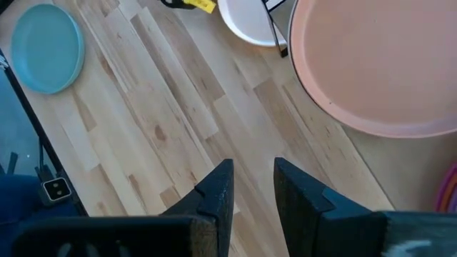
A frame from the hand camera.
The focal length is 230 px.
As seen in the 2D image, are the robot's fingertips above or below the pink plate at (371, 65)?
below
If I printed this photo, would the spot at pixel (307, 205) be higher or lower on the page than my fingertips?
lower
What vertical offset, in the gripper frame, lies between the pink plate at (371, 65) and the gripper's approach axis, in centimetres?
up: 3.5
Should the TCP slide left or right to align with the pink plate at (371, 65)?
right
